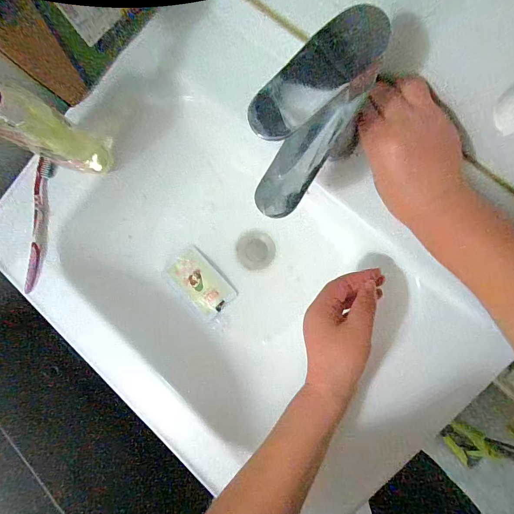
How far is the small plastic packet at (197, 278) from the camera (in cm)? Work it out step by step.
Endpoints: (174, 255), (223, 308)
Physical span ≈ 11.2 cm
Apparent span = √((223 − 174)² + (308 − 255)²) = 72 px
Focal length ≈ 330 px
Depth = focal length × physical span ÷ apparent span = 330 × 11.2 ÷ 72 = 51.3 cm
